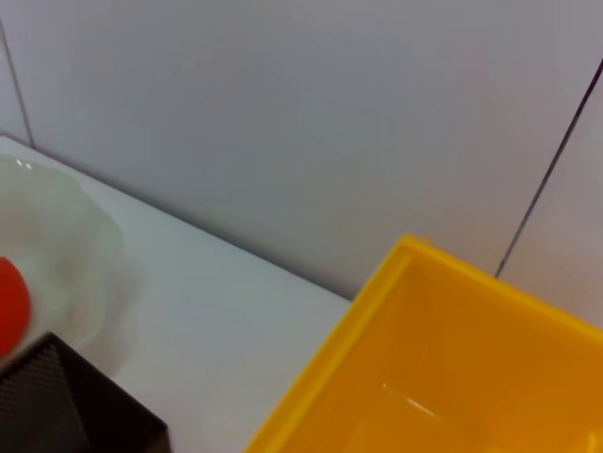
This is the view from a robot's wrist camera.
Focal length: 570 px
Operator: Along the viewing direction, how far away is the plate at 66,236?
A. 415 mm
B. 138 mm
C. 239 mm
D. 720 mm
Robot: A. 415 mm
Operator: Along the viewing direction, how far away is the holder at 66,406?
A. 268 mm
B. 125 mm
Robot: A. 268 mm
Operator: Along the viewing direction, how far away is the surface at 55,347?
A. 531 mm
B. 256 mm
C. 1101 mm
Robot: B. 256 mm
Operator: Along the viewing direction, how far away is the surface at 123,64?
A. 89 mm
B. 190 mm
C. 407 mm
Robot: C. 407 mm
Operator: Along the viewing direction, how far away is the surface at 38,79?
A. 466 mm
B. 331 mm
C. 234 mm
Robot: A. 466 mm
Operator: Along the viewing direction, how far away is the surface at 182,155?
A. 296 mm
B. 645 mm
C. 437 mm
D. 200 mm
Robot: C. 437 mm
